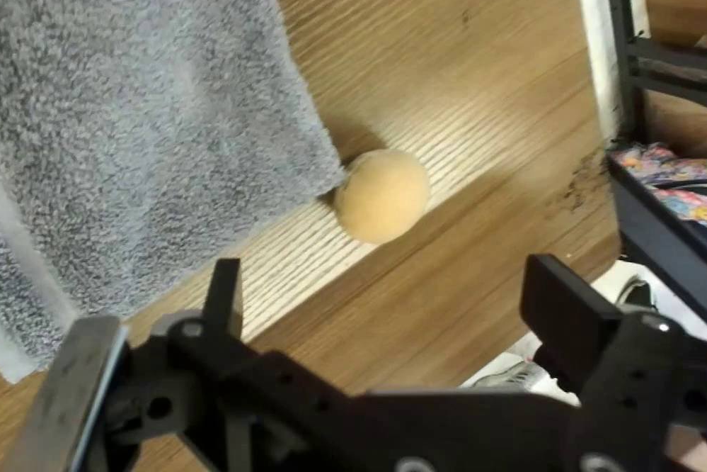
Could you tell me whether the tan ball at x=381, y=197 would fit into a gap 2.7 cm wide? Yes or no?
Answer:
no
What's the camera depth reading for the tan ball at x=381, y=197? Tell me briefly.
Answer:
Looks like 25.3 cm.
